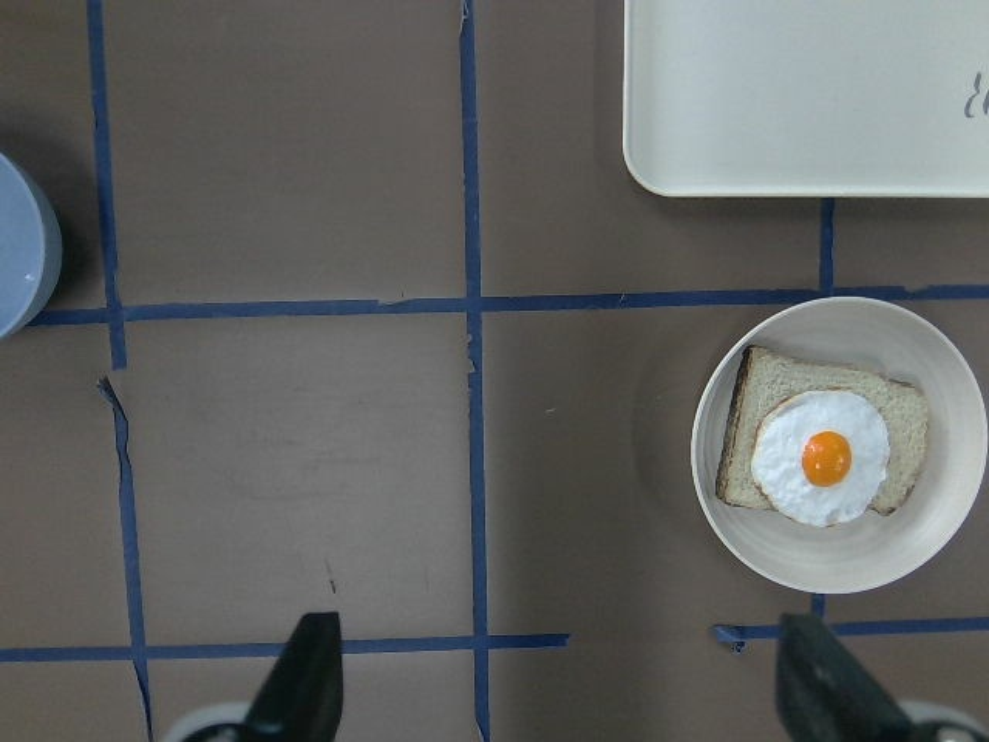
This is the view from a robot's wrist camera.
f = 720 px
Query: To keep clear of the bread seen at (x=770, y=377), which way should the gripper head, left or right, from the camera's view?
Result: left
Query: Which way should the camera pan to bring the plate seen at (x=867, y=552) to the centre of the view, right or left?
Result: right
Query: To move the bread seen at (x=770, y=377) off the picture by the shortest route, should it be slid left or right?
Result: right
